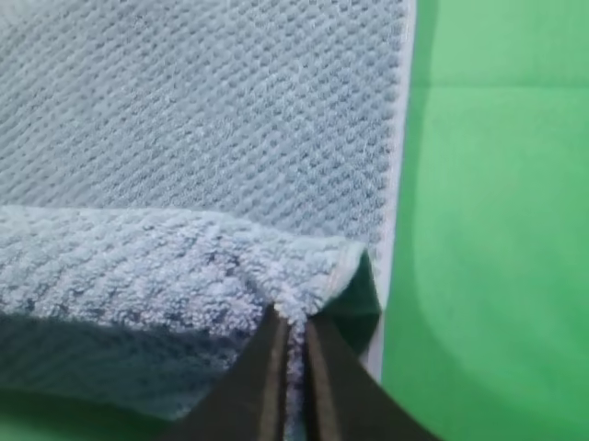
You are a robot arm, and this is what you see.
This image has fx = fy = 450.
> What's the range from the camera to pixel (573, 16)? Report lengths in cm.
23.5 cm
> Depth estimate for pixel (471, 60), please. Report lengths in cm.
24.1 cm
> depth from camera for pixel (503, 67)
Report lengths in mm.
237 mm
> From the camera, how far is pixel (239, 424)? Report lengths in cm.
6.9 cm
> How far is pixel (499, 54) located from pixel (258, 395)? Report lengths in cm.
22.6 cm
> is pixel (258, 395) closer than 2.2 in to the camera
No
